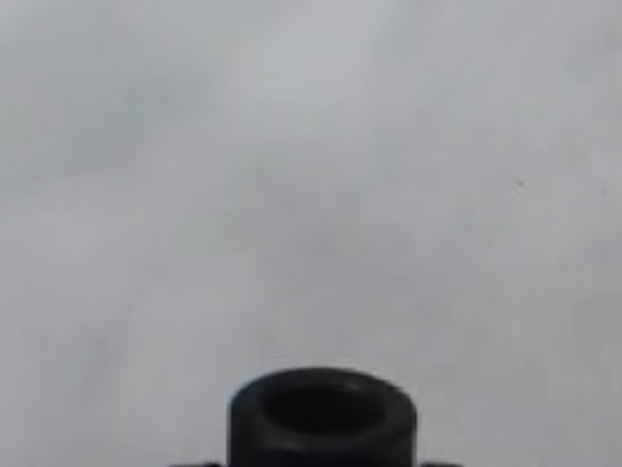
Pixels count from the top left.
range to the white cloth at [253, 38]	31.6cm
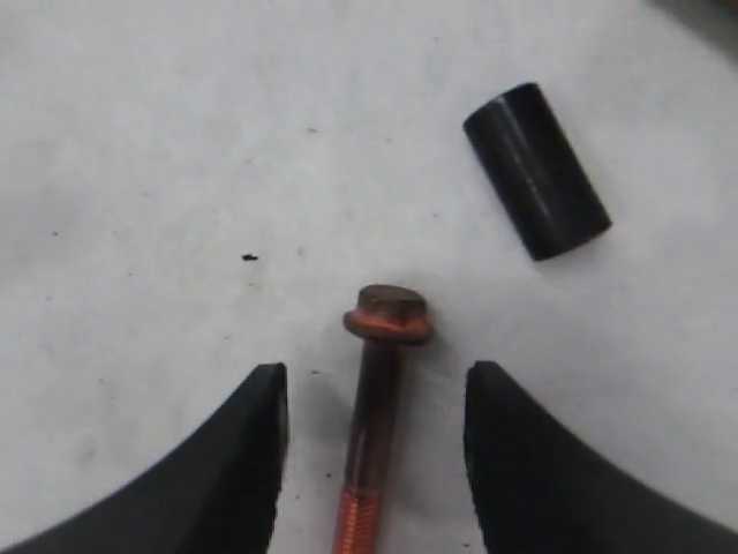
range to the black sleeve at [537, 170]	11.7cm
